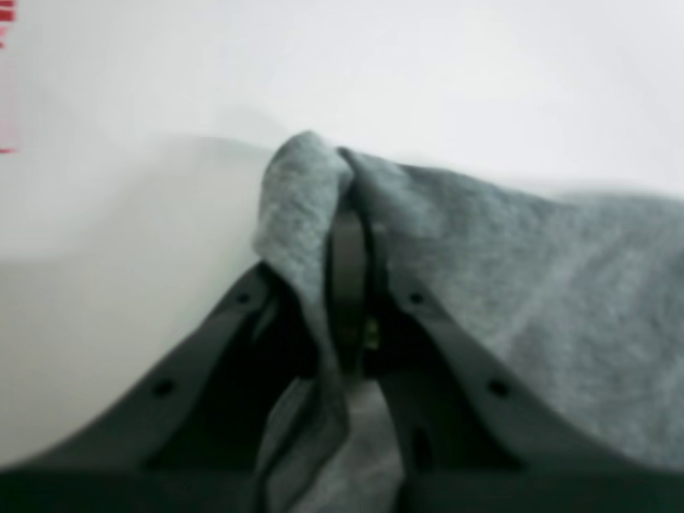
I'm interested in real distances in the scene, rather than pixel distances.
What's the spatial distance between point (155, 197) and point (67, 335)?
About 2.0in
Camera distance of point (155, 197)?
About 4.6in
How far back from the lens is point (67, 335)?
About 4.5in
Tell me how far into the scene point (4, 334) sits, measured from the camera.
About 4.5in
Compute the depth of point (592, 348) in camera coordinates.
About 5.2in
